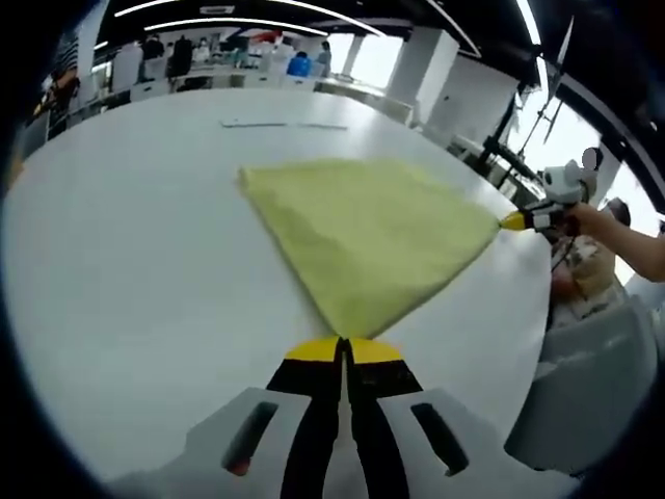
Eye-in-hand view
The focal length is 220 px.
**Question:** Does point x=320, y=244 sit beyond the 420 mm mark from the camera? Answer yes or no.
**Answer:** No.

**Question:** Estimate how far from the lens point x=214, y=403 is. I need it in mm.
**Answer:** Approx. 83 mm.

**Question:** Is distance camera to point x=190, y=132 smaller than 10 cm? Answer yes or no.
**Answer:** No.

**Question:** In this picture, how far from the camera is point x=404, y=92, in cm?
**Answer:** Approx. 324.6 cm.

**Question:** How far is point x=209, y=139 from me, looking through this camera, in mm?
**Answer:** Approx. 275 mm.

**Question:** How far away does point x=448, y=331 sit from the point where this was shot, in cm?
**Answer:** Approx. 16.6 cm.

